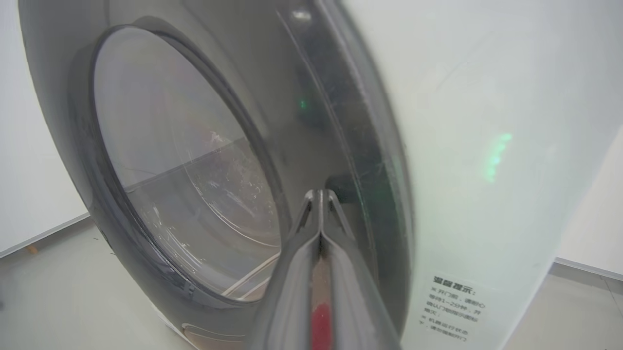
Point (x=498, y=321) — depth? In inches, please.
Roughly 4.3 inches.
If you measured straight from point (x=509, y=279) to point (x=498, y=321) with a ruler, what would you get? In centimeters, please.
roughly 2.6 centimeters
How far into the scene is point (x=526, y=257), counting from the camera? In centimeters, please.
About 9.5 centimeters from the camera.
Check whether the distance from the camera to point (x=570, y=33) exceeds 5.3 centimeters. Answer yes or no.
yes
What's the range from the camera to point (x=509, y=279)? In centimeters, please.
That's 10.1 centimeters.
